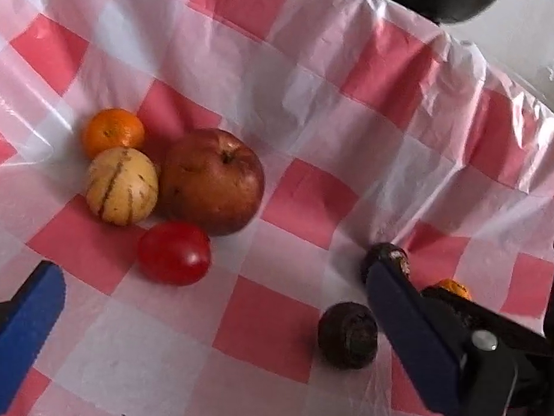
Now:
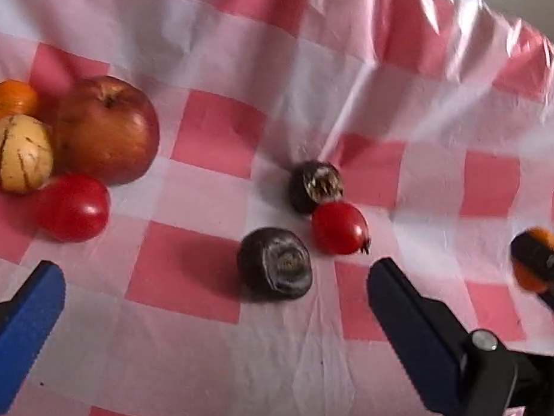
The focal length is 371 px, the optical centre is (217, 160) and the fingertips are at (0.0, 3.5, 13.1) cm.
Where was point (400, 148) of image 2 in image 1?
[463, 243]
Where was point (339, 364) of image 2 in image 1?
out of view
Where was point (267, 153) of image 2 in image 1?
[346, 228]
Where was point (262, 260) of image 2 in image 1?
[344, 331]
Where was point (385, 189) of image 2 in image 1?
[443, 278]
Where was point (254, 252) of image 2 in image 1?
[336, 323]
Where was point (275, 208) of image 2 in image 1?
[347, 281]
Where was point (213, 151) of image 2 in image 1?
[300, 218]
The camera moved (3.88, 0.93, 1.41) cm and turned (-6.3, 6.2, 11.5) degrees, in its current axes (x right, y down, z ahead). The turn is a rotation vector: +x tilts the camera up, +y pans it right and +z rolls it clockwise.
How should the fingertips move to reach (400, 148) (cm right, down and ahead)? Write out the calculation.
Same point in image 1: (463, 243)
Lens distortion: too large to triangulate
Estimated depth ~ 24.5 cm
Right of the camera ~ 13.3 cm
Down from the camera ~ -0.9 cm
From the fingertips = (right, down, depth) - fingertips = (13.3, -0.9, 24.5) - (0.0, 3.5, 13.1) = (13.3, -4.4, 11.4) cm
Between the fingers? no
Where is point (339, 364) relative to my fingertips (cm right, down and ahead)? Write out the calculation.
Same point in image 1: out of view, so can't triangulate
Estimated depth ~ 15.4 cm
Right of the camera ~ 6.0 cm
Down from the camera ~ 10.0 cm
From the fingertips = (right, down, depth) - fingertips = (6.0, 10.0, 15.4) - (0.0, 3.5, 13.1) = (6.0, 6.5, 2.3) cm
Between the fingers? no
